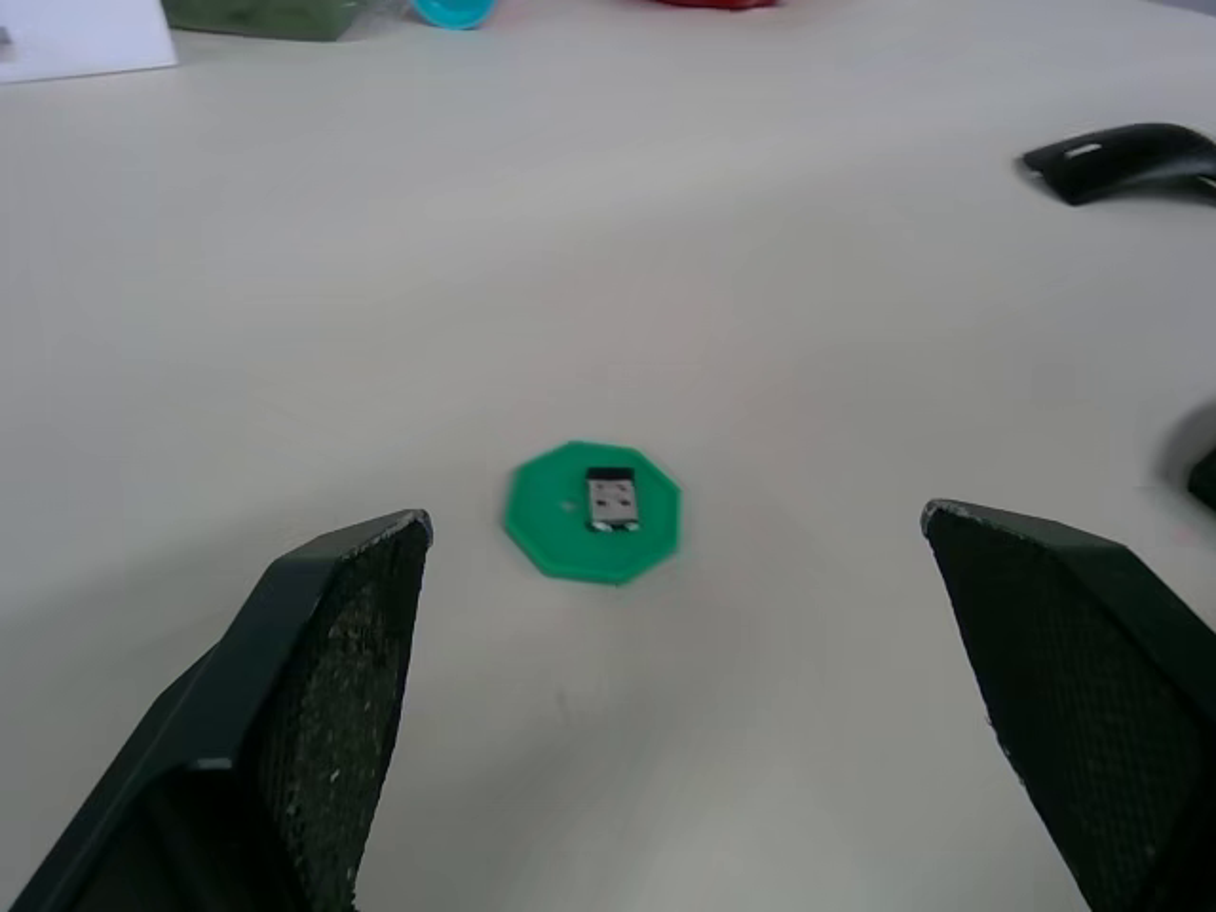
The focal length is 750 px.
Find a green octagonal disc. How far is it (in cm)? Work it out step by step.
Pixel: (546, 504)
Opposite edges: (509, 501), (679, 524)
Size in pixels = sqrt((679 - 509)^2 + (524 - 501)^2) = 172 px
True size: about 4.6 cm
Depth = focal length * true size / size in pixels = 750 * 4.6 / 172 = 20.1 cm
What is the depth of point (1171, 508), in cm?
22.9
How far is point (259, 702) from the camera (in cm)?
5.8
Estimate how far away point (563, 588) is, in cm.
19.3
